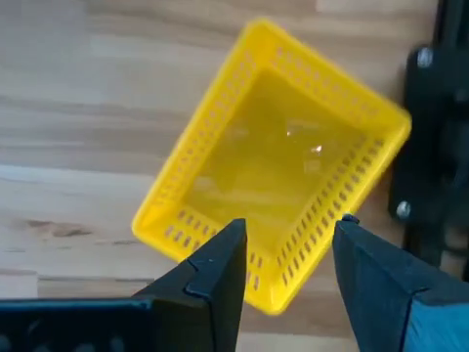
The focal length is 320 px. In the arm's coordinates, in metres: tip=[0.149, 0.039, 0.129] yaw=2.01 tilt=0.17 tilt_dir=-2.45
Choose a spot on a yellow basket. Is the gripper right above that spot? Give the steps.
Yellow basket: at (293, 137)
Spot straight below the gripper: (284, 165)
Gap right in the picture ≈ 0.007 m
Gap up in the picture ≈ 0.022 m
Picture right, in the arm's axes = (cos(yaw), sin(yaw)) = (cos(2.01), sin(2.01)) = (-0.425, 0.905)
Picture up, in the arm's axes = (-sin(yaw), cos(yaw)) = (-0.905, -0.425)
Move = gap right × picture right + gap up × picture up = 0.007 × (-0.425, 0.905) + 0.022 × (-0.905, -0.425) = (-0.023, -0.003) m
Goal = tip + move = (0.149, 0.039) + (-0.023, -0.003) = (0.126, 0.036) m
Distance to move = √((-0.023)² + (-0.003)²) = 0.023 m
Lined up (within 0.02 m)? 0.023 ≥ 0.02, so no
